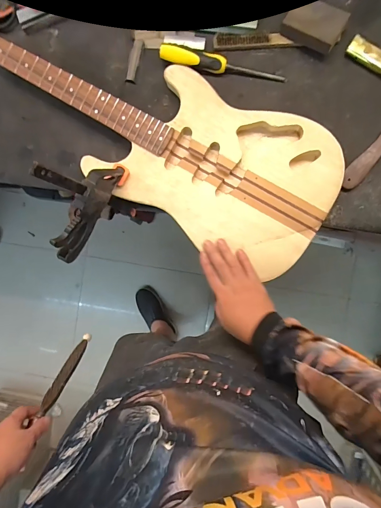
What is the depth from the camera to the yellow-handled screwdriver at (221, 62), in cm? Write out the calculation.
Edge pixels: (159, 51), (285, 79)
Physical size across the view ~ 24.6 cm
Apparent size = sqrt((285 - 159)**2 + (79 - 51)**2) = 129 px
Focal length ~ 300 px
Distance from the camera = focal length * physical size / apparent size = 300 * 24.6 / 129 = 57.2 cm
